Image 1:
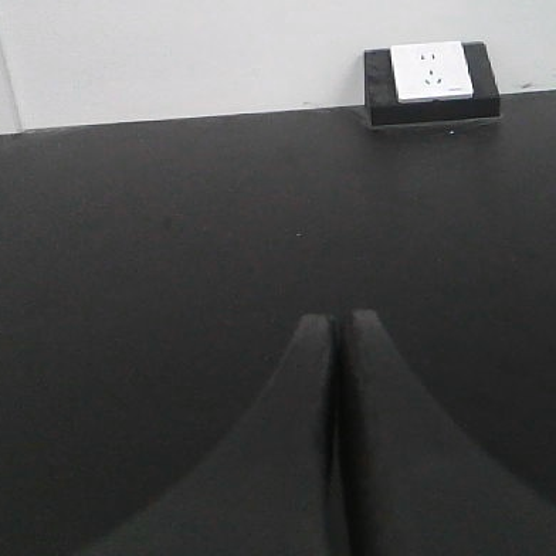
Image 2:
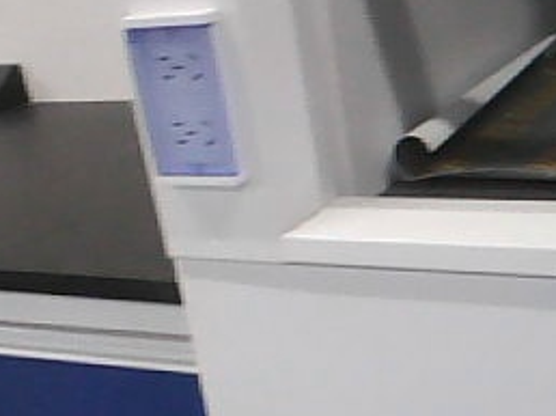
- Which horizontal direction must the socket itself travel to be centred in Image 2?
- right
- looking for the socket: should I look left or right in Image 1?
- right
